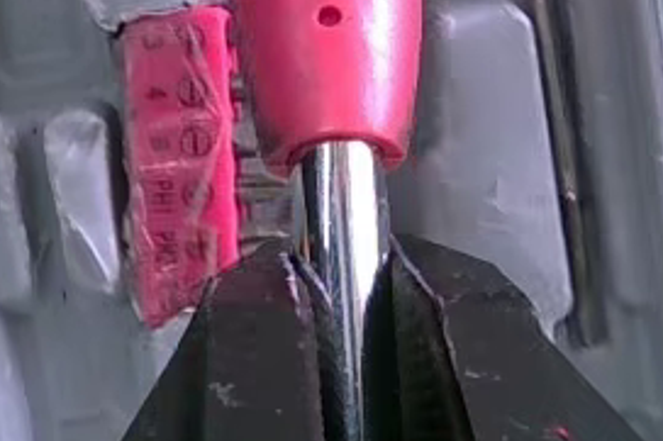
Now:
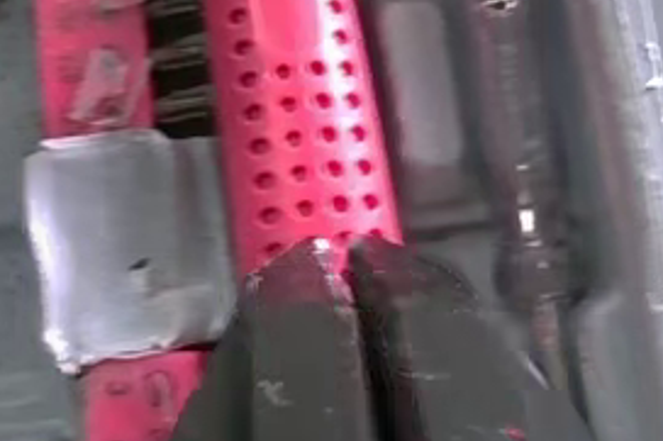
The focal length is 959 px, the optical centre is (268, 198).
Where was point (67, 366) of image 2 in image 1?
[106, 25]
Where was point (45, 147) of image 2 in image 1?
out of view
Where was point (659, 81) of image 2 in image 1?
out of view
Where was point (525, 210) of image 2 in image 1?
out of view
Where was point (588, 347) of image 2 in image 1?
out of view
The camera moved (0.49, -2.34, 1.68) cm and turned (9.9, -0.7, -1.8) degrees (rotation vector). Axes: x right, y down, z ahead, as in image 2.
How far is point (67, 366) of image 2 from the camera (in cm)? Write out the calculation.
Same point in image 1: (106, 25)
Lens distortion: small
Corrected for the turn = (106, 25) rotated by (-9.9, 0.7, 1.8) degrees = (123, 188)
Disparity in y = 188 − 366 = -178 px
Pixels from centre = 188 − 198 = -10 px
Depth = (focal length × move down − pixels from centre × move ahead) / disparity = (959 × (-2.34) − (-10) × 1.68) / (-178) = (-2244.06 − (-16.8)) / (-178) = -2227.26 / (-178) = 12.5 cm
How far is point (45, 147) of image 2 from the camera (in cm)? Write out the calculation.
Same point in image 1: out of view, so can't triangulate
Depth by eye ≈ 12.7 cm
